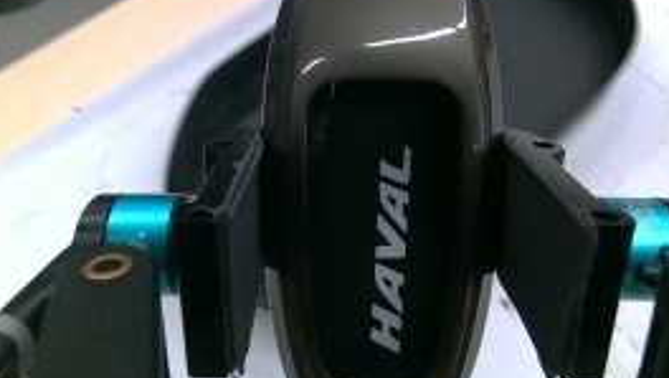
The tray at pixel (576,6) lies at roughly 35.2 cm from the camera.
The point at (214,125) lies at roughly 31.7 cm from the camera.
The glossy dark car key fob at pixel (376,209) lies at roughly 8.5 cm from the camera.
The point at (371,333) lies at roughly 8.9 cm from the camera.
The point at (568,348) lies at roughly 7.2 cm from the camera.
The point at (203,305) lies at roughly 7.2 cm from the camera.
Checking the point at (310,237) against the point at (589,72), the one with less depth is the point at (310,237).
Between the tray at pixel (576,6) and the glossy dark car key fob at pixel (376,209), the distance is 33.0 cm.
